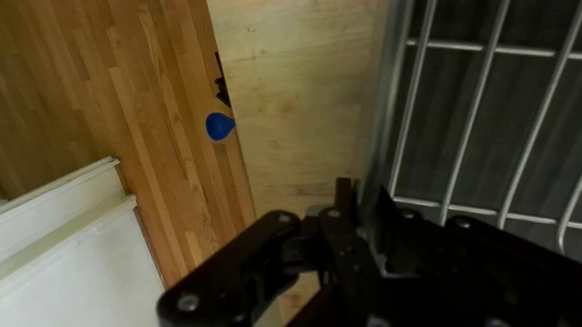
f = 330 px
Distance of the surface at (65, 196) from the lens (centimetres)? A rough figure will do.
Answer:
135 centimetres.
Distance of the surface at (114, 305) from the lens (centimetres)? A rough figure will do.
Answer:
148 centimetres.
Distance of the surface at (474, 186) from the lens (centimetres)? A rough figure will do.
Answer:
21 centimetres.
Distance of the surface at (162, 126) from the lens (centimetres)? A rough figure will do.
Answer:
142 centimetres.
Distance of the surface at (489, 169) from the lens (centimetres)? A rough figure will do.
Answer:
20 centimetres.
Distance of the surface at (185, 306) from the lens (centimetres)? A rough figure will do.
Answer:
8 centimetres.
